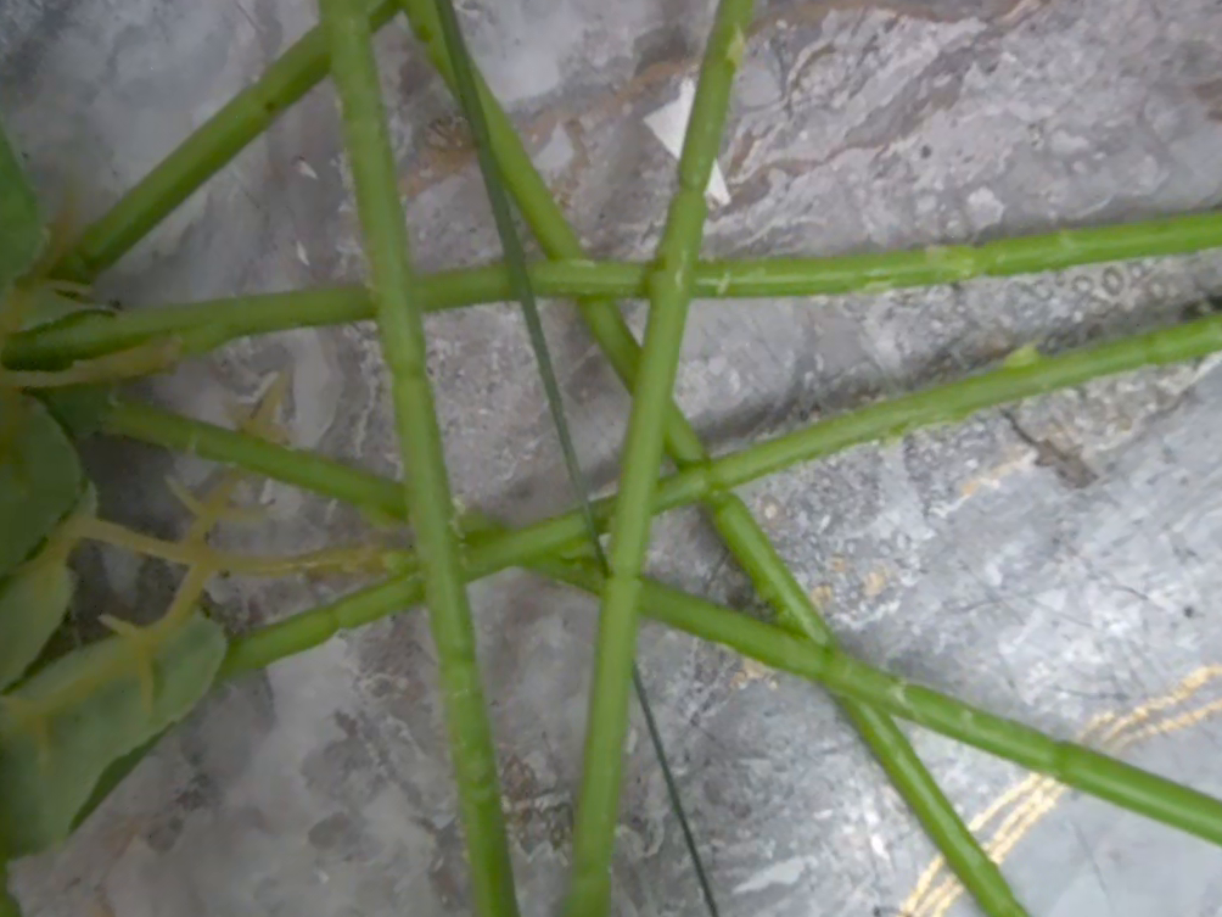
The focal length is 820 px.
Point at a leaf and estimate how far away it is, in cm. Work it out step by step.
Position in the image: (78, 723)
Edge pixels: (44, 667), (136, 758)
Size in the image = √((136 - 44)² + (758 - 667)²) = 129 px
True size ≈ 1.7 cm
Depth = focal length · true size / size in the image = 820 · 1.7 / 129 = 10.8 cm
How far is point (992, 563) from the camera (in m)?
0.13
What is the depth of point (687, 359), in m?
0.13
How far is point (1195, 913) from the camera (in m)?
0.13
